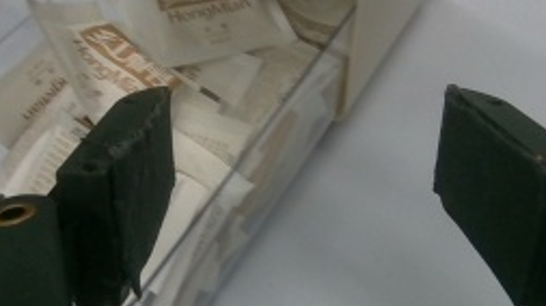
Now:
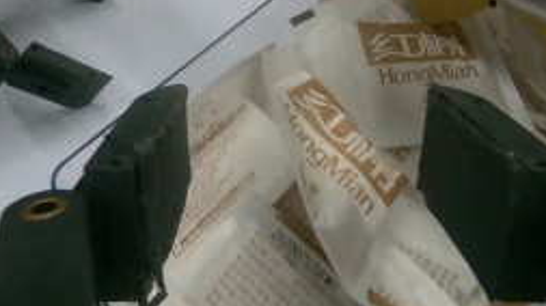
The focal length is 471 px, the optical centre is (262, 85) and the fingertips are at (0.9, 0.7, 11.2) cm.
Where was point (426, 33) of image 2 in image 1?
out of view
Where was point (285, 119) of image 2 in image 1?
[75, 50]
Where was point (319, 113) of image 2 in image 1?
[107, 45]
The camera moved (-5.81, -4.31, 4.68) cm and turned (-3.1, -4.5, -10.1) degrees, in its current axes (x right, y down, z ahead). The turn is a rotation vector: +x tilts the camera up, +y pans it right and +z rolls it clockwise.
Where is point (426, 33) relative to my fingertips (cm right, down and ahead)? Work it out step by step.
Match in image 1: out of view, so can't triangulate
Estimated depth ≈ 17.2 cm
Right of the camera = (x - centre x) × depth / focal length = (426 - 262) × 17.2 / 471 = 6.0 cm
Down from the camera = (y - centre y) × depth / focal length = (33 - 85) × 17.2 / 471 = -1.9 cm
Offset = (right, down, depth) - fingertips = (6.0, -1.9, 17.2) - (0.9, 0.7, 11.2) = (5.1, -2.6, 6.0) cm
If I closed now, would that point be between the fingertips? no
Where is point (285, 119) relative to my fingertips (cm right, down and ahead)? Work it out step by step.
Match in image 1: (75, 50)
Lens distortion: small
With the camera's turn undone = (75, 50) rotated by (3.1, 4.5, 10.1) degrees = (126, -3)
Shift in x = 126 - 285 = -159 px
Pixels from centre = 126 - 262 = -136 px
Depth = (focal length × move right - pixels from centre × move ahead) / shift = (471 × (-5.81) - (-136) × 4.68) / (-159) = (-2736.51 - (-636.48)) / (-159) = -2100.03 / (-159) = 13.2 cm
Right of the camera = (x - centre x) × depth / focal length = (285 - 262) × 13.2 / 471 = 0.6 cm
Down from the camera = (y - centre y) × depth / focal length = (119 - 85) × 13.2 / 471 = 1.0 cm
Offset = (right, down, depth) - fingertips = (0.6, 1.0, 13.2) - (0.9, 0.7, 11.2) = (-0.3, 0.3, 2.0) cm
If I closed now, would that point be between the fingertips? no
